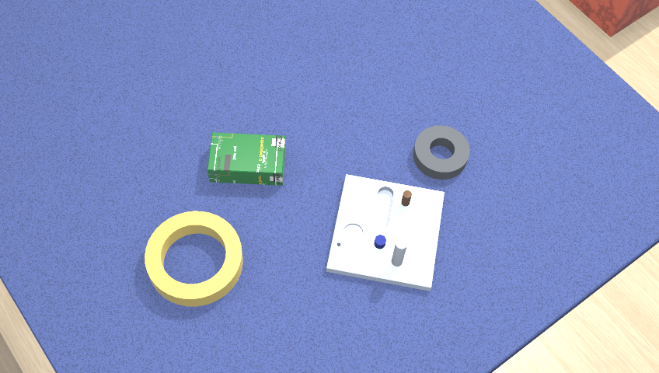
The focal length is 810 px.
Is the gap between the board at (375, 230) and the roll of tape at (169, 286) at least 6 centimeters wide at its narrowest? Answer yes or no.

Yes

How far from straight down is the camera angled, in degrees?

29 degrees

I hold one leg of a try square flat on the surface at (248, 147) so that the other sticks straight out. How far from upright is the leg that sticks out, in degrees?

0 degrees

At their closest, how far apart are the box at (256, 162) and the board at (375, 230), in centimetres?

8 centimeters

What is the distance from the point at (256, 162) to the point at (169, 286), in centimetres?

19 centimeters

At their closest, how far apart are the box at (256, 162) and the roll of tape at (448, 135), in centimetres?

17 centimeters

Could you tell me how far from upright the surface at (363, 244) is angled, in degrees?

89 degrees

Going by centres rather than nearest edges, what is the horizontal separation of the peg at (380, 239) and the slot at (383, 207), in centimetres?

5 centimeters

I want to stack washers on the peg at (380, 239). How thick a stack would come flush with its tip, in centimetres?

1 centimeter

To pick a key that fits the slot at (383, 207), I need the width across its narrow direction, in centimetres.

2 centimeters

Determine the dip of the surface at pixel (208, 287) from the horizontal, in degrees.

0 degrees

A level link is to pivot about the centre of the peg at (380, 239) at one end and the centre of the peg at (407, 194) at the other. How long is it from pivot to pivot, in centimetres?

7 centimeters

